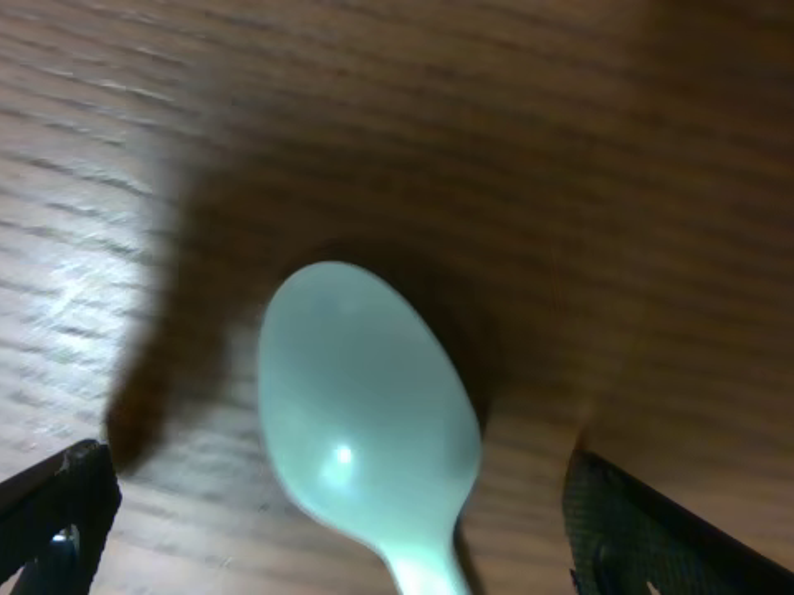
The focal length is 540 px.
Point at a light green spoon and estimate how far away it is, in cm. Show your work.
Position in the image: (368, 420)
Edge pixels: (263, 428), (477, 428)
Size in the image = 477 - 263 = 214 px
Real size ≈ 3.6 cm
Distance from the camera = focal length * real size / size in the image = 540 * 3.6 / 214 = 9.1 cm
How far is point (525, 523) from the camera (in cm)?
10.1
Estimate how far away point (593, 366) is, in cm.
8.9
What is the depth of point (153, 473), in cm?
10.1
